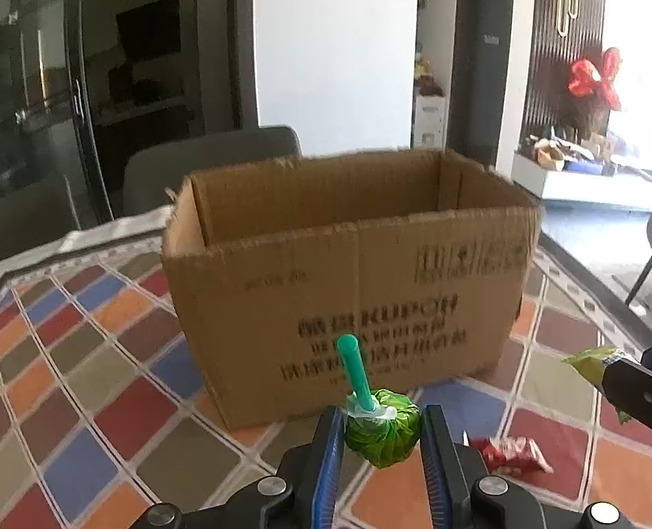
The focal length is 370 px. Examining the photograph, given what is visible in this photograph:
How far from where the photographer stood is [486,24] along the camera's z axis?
8.425 feet

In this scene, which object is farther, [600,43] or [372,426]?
[600,43]

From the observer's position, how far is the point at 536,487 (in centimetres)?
18.7

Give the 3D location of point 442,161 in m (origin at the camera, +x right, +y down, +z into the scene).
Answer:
(0.104, -0.099, 0.325)

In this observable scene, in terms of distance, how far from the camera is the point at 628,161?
228.6 centimetres

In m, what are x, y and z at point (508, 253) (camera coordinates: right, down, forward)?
(0.114, -0.009, 0.215)

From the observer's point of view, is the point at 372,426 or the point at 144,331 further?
the point at 144,331

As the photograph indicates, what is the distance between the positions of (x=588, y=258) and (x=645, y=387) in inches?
86.95

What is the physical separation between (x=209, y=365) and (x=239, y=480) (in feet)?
0.283

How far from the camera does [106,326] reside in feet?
1.233

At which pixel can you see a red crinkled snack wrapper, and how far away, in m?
(510,453), 0.198 m

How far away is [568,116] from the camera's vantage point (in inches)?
84.10

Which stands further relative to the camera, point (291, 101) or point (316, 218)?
point (291, 101)

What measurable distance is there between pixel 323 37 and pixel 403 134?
51.8 cm

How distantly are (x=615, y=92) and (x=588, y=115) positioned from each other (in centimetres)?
29.6

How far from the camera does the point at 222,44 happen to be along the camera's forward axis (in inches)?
48.97

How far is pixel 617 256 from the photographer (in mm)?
1801

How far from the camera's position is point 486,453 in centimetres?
20.1
